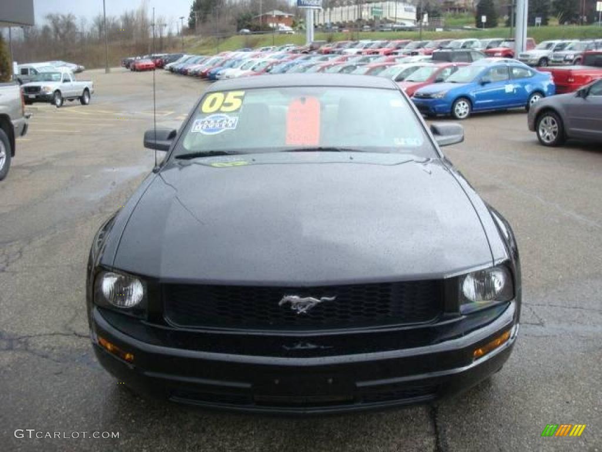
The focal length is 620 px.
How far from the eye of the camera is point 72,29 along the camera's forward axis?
68625 millimetres

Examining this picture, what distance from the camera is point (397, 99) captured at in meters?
4.32

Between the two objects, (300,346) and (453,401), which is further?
(453,401)

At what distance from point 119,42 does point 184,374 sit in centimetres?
874

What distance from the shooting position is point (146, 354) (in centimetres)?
240

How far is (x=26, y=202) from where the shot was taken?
7.77m

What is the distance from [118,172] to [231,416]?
310 inches

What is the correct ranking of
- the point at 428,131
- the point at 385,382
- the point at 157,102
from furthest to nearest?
1. the point at 157,102
2. the point at 428,131
3. the point at 385,382

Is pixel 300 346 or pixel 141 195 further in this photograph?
pixel 141 195

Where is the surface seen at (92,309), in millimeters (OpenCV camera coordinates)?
(-904, 362, 2664)

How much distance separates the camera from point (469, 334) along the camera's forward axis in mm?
2447

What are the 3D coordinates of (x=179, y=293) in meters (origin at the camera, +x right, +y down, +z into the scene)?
(-0.49, 0.27, 2.46)

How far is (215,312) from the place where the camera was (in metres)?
2.44

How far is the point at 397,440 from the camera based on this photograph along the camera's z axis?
274 cm

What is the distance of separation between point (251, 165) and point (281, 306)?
1.28 metres

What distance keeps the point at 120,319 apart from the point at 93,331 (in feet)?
0.62

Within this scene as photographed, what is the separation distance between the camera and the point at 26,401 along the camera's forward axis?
3.05 metres

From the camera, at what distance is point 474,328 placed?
2.48m

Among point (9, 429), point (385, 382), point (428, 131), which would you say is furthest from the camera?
point (428, 131)

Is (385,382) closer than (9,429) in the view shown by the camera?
Yes

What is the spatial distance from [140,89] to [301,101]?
35.0 meters

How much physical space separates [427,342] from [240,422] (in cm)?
103

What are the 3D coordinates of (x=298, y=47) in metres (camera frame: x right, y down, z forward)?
(-0.18, -15.21, 52.50)
